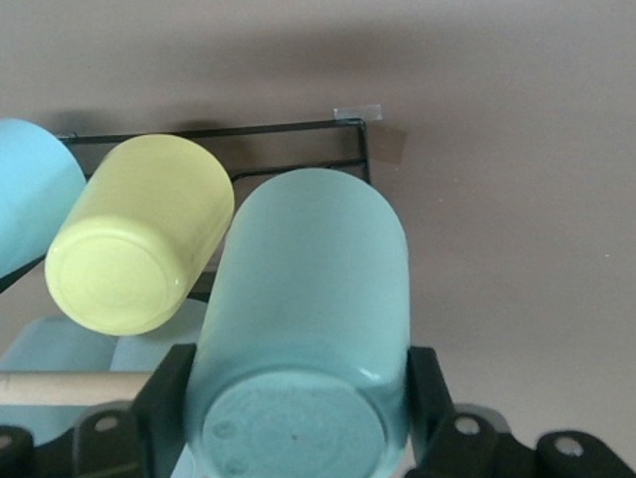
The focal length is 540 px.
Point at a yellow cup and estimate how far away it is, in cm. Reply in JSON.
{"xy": [135, 243], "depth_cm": 21.4}
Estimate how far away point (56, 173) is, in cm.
27.4
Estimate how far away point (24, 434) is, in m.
0.109
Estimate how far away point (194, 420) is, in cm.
13.0
